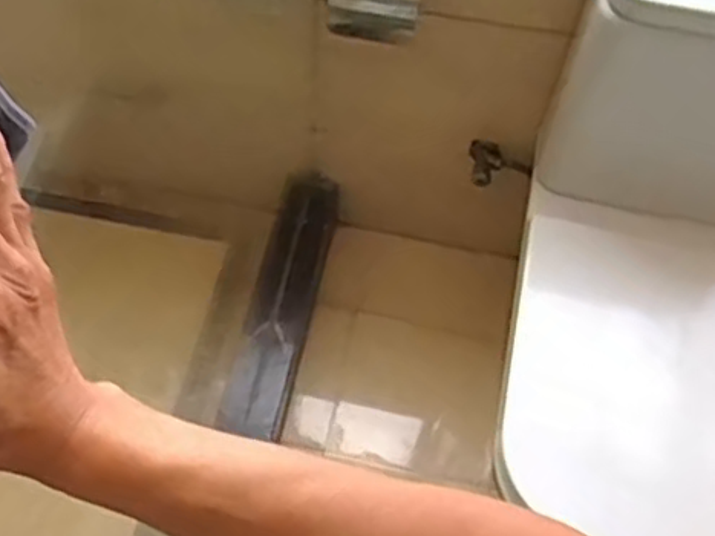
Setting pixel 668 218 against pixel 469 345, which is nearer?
pixel 668 218

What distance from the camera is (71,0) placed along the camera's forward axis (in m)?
1.428

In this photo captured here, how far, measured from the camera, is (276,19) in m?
1.354

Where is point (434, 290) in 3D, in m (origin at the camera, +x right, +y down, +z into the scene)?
(0.149, 0.044, 1.726)

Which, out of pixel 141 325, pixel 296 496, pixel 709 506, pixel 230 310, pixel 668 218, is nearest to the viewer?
pixel 296 496

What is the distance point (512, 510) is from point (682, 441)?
844mm

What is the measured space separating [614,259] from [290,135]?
0.627 meters

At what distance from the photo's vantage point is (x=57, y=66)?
60.99 inches

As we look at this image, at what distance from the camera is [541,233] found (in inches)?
50.68

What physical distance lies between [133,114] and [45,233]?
324 mm

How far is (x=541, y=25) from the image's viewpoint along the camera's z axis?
1.301m

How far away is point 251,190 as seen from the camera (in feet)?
5.797

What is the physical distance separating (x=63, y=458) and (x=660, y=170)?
110.4cm

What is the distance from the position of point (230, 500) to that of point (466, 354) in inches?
53.81

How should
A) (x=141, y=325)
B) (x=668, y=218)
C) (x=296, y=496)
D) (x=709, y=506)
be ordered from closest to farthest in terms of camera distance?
(x=296, y=496)
(x=709, y=506)
(x=668, y=218)
(x=141, y=325)

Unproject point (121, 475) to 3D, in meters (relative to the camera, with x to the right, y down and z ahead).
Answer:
(-0.102, 0.090, 0.366)

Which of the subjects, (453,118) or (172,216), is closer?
(453,118)

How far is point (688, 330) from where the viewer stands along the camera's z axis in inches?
47.44

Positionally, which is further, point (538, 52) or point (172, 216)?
point (172, 216)

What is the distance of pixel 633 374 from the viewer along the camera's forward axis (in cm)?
118.9

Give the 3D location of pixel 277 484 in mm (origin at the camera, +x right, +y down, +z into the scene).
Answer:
(-35, 97, 382)

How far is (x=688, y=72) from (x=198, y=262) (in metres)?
1.035

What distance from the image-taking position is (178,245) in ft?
5.901
